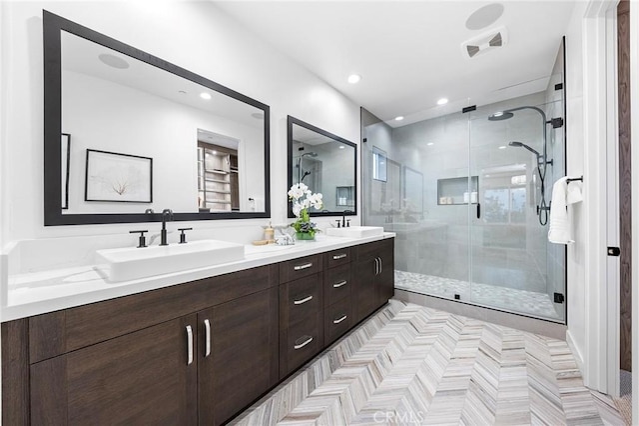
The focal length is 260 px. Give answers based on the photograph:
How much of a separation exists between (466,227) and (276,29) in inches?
115

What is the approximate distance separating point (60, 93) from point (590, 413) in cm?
307

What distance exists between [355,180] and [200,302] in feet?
8.13

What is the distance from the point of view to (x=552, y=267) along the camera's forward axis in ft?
8.52

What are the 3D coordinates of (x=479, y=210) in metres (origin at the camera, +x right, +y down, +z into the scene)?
(1.88, -0.03, 3.06)

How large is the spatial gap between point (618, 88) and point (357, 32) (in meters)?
1.74

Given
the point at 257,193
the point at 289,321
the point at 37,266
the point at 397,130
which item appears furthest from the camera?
the point at 397,130

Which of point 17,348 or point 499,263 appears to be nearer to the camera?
point 17,348

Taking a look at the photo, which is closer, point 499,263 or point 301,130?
point 301,130

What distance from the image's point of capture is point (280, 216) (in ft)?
7.42

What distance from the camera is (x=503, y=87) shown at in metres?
2.93

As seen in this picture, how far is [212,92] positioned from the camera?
1.78 meters

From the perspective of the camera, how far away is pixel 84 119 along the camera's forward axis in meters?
1.24

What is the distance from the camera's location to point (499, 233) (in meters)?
2.99

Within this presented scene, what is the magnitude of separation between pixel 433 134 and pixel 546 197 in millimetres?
1468

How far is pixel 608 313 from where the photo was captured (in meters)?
1.54

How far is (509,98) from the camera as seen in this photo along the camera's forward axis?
286 centimetres

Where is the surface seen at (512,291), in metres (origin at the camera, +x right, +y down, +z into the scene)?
(2.18, 0.88, 2.94)

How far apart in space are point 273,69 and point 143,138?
1271 millimetres

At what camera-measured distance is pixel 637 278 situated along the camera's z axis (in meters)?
0.98

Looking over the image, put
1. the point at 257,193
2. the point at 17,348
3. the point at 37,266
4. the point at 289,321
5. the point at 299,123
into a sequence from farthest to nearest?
the point at 299,123, the point at 257,193, the point at 289,321, the point at 37,266, the point at 17,348

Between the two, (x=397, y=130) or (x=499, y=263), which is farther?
(x=397, y=130)

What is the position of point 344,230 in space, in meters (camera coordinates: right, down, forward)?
(0.26, 0.18, 2.62)
